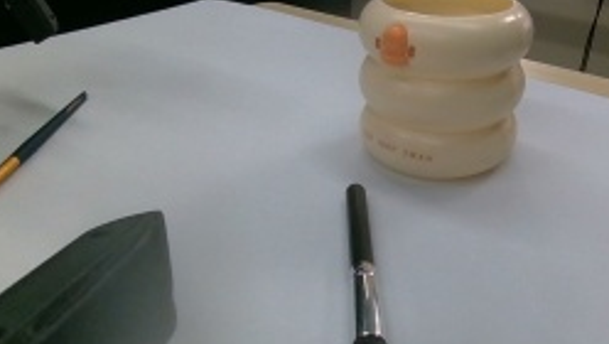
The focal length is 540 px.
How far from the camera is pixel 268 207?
309 mm

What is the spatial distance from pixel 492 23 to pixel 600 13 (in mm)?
1314

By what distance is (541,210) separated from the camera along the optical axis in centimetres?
28.8

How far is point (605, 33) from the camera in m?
1.348

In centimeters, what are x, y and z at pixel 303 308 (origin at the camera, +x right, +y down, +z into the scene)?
(0.0, 6.1, 23.9)

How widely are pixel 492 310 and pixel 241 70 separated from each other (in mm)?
345

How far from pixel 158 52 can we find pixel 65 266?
50.9 centimetres

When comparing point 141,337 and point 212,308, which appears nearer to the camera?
point 141,337

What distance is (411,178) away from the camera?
0.327 meters

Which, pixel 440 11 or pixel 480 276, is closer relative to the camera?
pixel 480 276

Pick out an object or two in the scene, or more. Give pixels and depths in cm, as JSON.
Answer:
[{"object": "brush", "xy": [359, 269], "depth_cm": 24.4}, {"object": "cup", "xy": [448, 77], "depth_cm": 28.3}]

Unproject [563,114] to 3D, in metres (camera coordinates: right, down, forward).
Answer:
(0.201, -0.045, 0.391)

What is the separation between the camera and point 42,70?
0.522 metres

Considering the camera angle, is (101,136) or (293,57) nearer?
(101,136)

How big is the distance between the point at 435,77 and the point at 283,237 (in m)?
0.118

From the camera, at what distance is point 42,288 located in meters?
0.066

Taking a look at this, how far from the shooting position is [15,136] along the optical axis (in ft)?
1.339

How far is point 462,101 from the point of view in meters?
0.289
